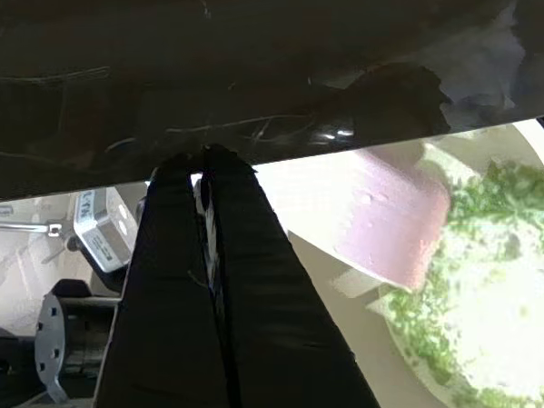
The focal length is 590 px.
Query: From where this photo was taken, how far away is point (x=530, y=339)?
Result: Approximately 38.5cm
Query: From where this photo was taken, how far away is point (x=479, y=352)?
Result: Approximately 41.7cm
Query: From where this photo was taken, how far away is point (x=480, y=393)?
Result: Approximately 40.7cm
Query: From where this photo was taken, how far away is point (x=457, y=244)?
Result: Approximately 43.6cm
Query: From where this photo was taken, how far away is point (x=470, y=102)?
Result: Approximately 15.8cm
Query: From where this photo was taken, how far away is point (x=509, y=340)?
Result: Approximately 40.0cm
